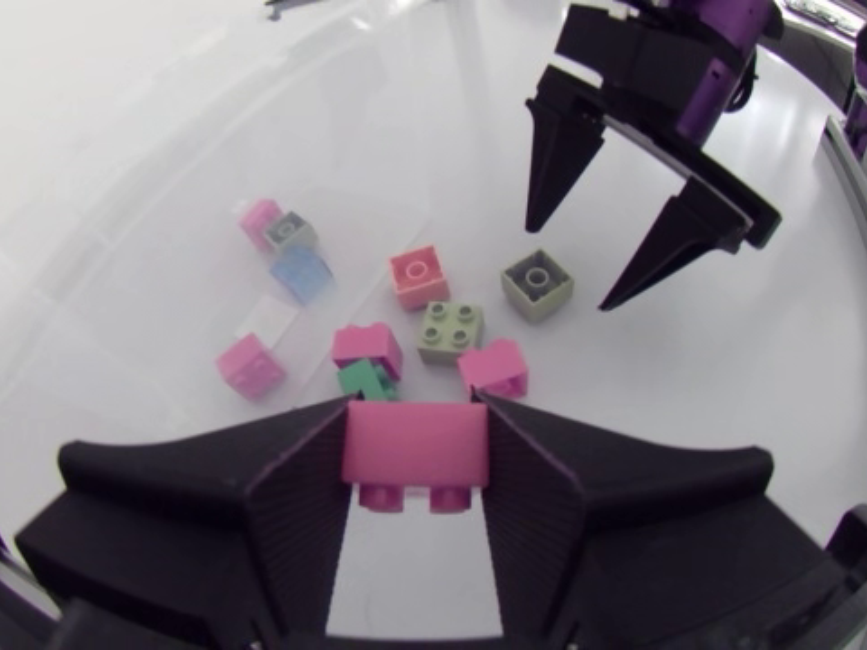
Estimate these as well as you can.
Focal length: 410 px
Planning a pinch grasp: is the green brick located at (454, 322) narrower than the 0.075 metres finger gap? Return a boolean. true
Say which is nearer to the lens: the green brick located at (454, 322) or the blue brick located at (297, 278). the green brick
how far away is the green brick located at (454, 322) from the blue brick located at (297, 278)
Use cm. 12.6 centimetres
